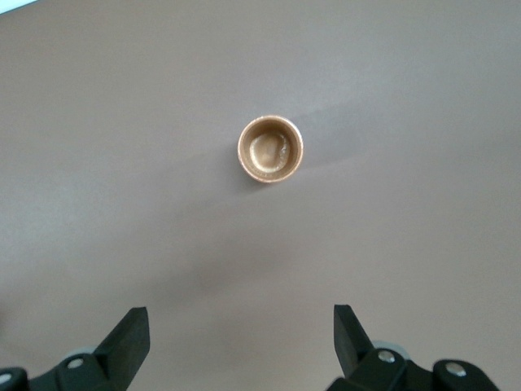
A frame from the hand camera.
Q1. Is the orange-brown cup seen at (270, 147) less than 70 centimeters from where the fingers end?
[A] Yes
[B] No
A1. A

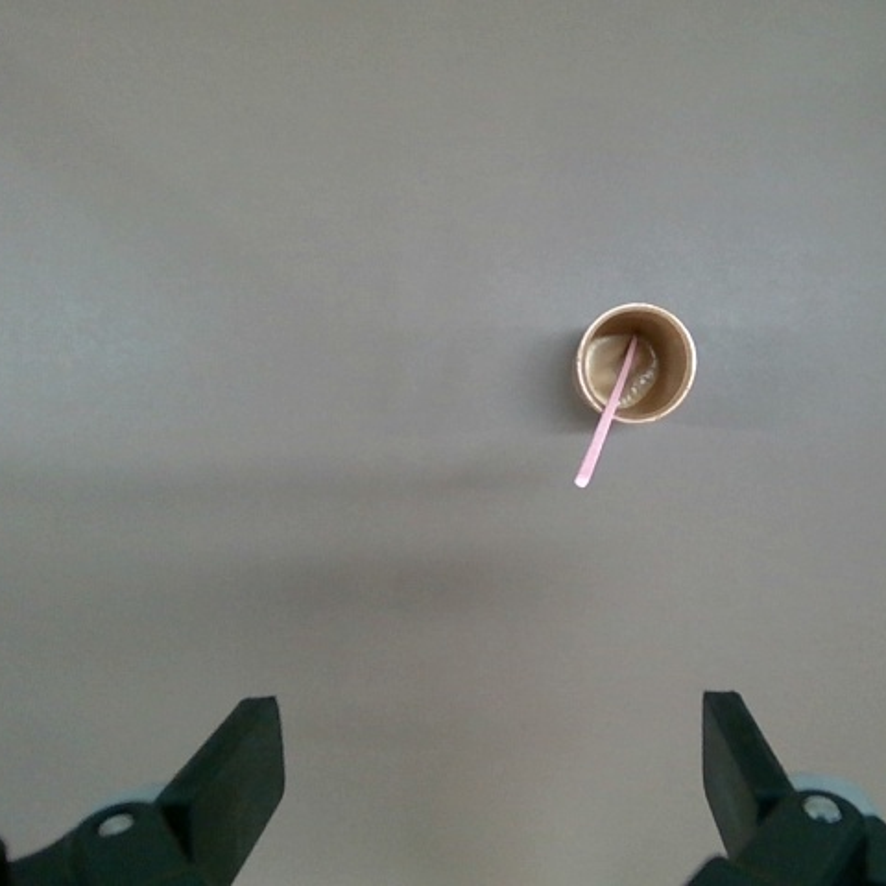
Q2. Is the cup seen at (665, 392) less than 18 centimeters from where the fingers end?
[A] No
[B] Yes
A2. A

